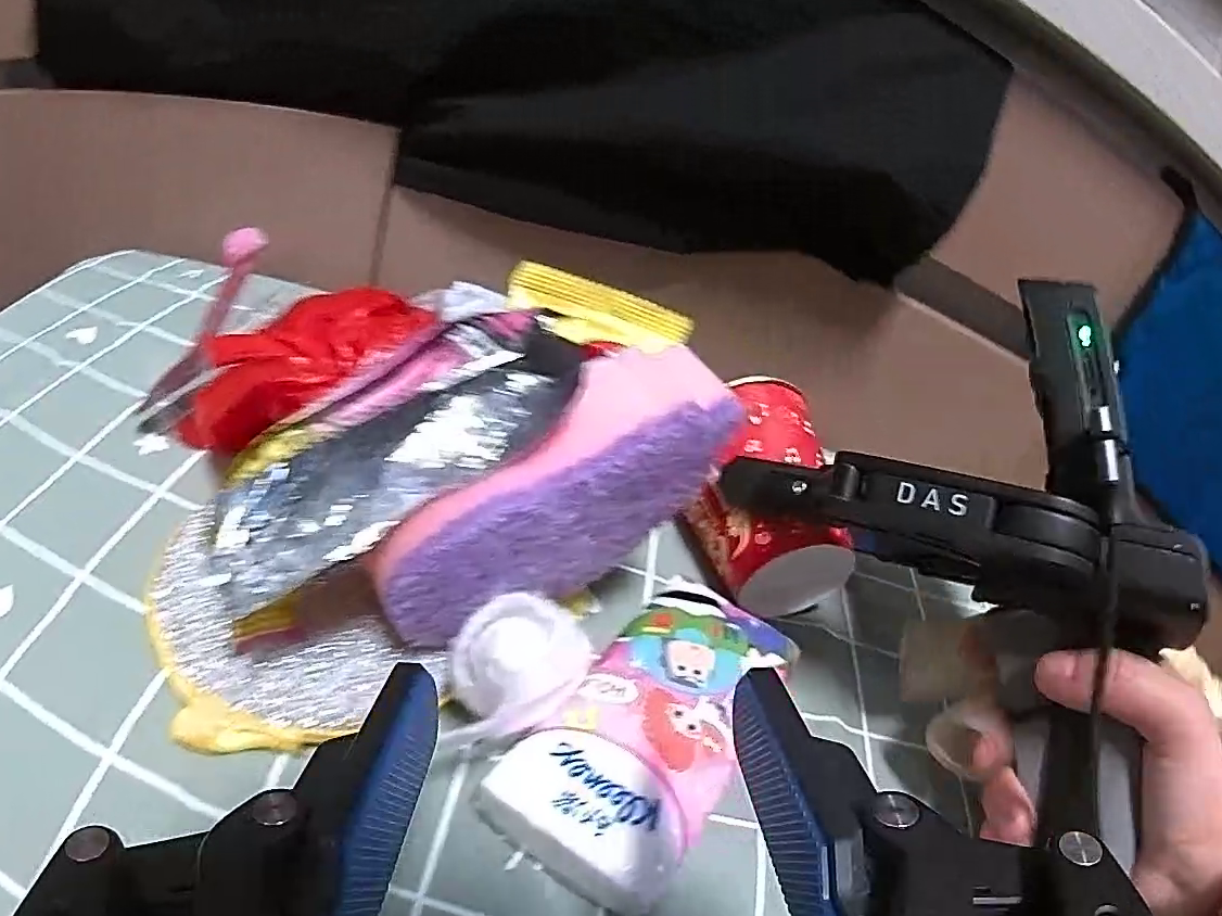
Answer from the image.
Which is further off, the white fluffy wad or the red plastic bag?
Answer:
The red plastic bag.
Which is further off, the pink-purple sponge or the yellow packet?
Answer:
The yellow packet.
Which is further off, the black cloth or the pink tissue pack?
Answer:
The black cloth.
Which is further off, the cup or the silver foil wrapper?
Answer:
The cup.
